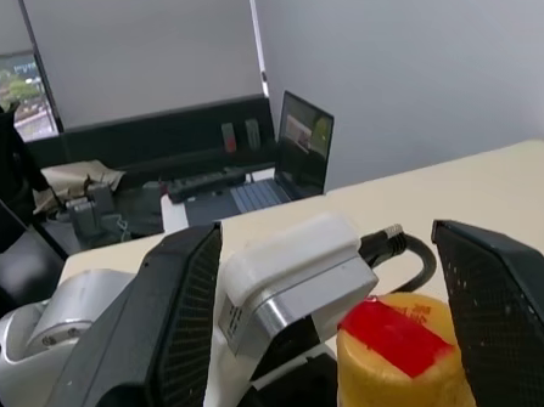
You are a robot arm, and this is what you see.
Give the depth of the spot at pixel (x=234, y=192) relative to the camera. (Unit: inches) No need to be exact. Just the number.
40
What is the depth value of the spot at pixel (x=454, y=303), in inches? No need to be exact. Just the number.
4
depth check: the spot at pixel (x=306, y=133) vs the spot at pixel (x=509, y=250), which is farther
spot at pixel (x=306, y=133)
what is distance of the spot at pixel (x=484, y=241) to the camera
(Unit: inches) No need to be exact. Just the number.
3
